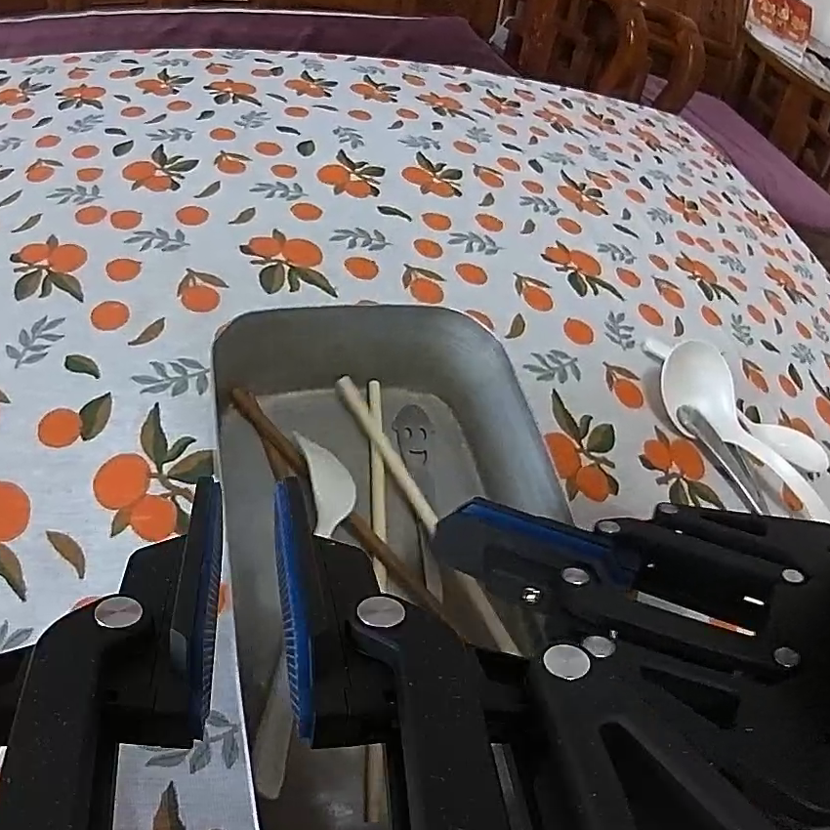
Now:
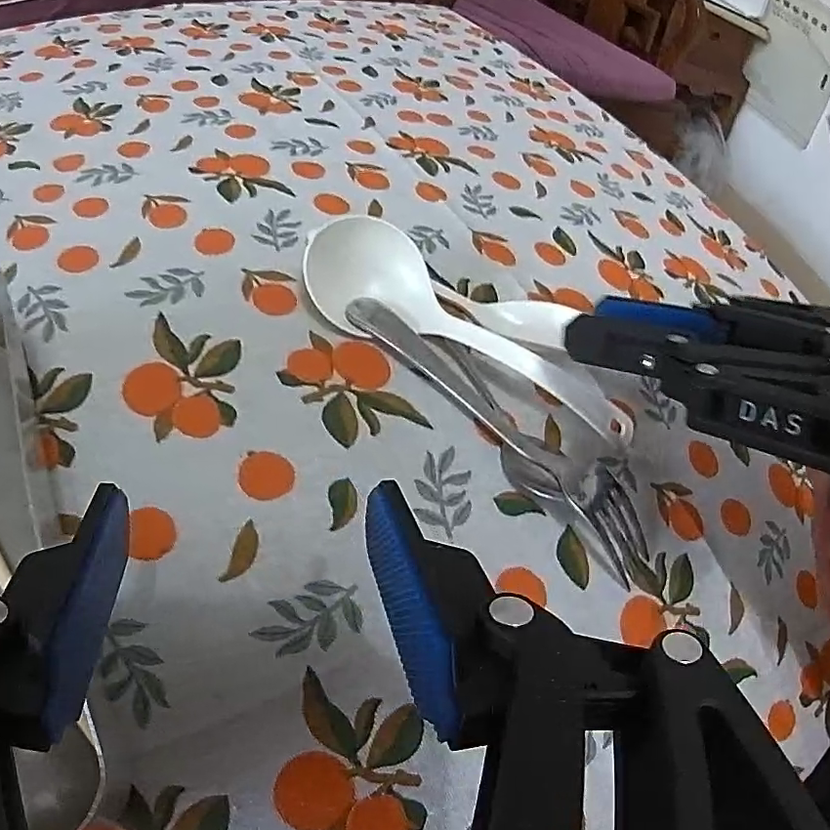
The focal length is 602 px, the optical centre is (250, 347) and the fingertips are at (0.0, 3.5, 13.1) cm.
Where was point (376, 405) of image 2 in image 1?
[698, 492]
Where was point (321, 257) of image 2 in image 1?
[674, 370]
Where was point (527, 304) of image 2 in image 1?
[781, 428]
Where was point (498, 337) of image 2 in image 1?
[774, 453]
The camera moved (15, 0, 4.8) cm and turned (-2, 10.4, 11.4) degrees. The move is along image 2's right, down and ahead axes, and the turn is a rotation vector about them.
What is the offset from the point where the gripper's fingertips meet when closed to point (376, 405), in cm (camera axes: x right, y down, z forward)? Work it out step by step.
Same point in image 1: (698, 492)
Lens distortion: too large to triangulate
Depth ≈ 24.4 cm
Right of the camera = (x − centre x) × depth ÷ focal length = (376 − 250) × 24.4 ÷ 602 = 5.1 cm
Down from the camera = (y − centre y) × depth ÷ focal length = (405 − 347) × 24.4 ÷ 602 = 2.4 cm
Offset = (right, down, depth) − fingertips = (5.1, 2.4, 24.4) − (0.0, 3.5, 13.1) = (5.1, -1.1, 11.3) cm
Would closing now pinch that exact spot? no
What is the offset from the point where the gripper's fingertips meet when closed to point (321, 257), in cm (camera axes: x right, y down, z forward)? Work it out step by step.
Same point in image 1: (674, 370)
Lens distortion: too large to triangulate
Depth ≈ 27.0 cm
Right of the camera = (x − centre x) × depth ÷ focal length = (321 − 250) × 27.0 ÷ 602 = 3.2 cm
Down from the camera = (y − centre y) × depth ÷ focal length = (257 − 347) × 27.0 ÷ 602 = -4.0 cm
Offset = (right, down, depth) − fingertips = (3.2, -4.0, 27.0) − (0.0, 3.5, 13.1) = (3.2, -7.5, 13.9) cm
Would closing now pinch that exact spot? no
